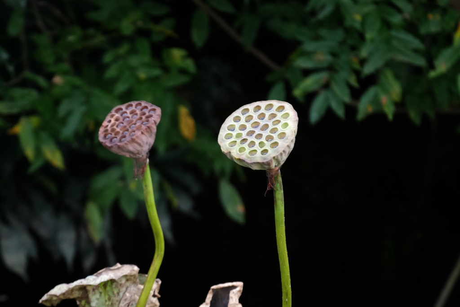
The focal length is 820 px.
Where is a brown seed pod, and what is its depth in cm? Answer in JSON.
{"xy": [131, 131], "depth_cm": 104.7}
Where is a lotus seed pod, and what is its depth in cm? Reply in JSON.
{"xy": [260, 134], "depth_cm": 103.2}
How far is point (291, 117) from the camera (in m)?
1.03
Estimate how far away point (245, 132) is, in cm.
104.3
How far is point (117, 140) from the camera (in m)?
1.04
